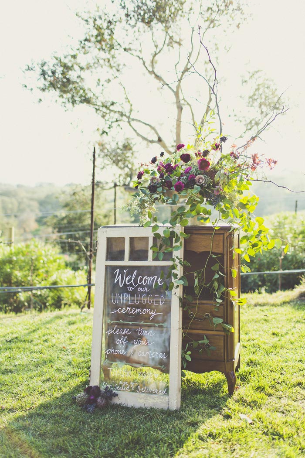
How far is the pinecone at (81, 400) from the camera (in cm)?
247.3
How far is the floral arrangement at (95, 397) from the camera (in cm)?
247.1
